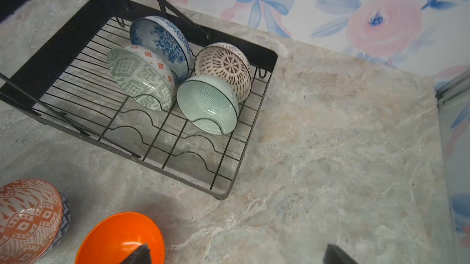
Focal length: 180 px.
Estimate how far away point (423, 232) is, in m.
0.333
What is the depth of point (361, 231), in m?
0.327
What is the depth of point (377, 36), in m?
0.421
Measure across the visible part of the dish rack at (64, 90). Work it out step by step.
Physical size ≈ 41.6 cm
Edge pixels: (54, 35), (256, 122)
Apparent size = sqrt((256 - 54)^2 + (122 - 35)^2) = 220 px
